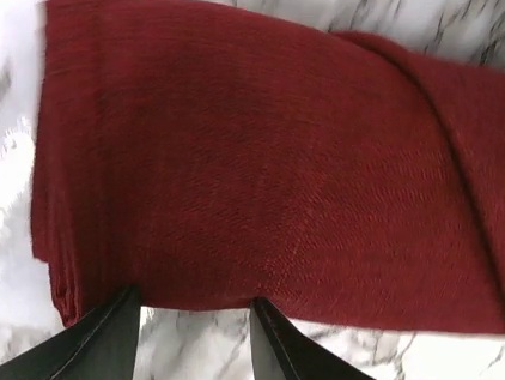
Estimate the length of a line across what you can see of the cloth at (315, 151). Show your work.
Real size ≈ 8.5 cm
Endpoints: (309, 319), (320, 31)
Size in the image = √((320 − 309)² + (319 − 31)²) = 288 px
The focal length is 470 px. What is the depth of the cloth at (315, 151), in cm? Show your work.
Distance = focal length × real size / size in the image = 470 × 8.5 / 288 = 13.9 cm
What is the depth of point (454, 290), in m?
0.148
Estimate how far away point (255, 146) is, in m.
0.127
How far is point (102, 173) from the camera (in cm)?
12.8
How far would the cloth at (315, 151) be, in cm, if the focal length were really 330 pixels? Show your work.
Distance = focal length × real size / size in the image = 330 × 8.5 / 288 = 9.7 cm
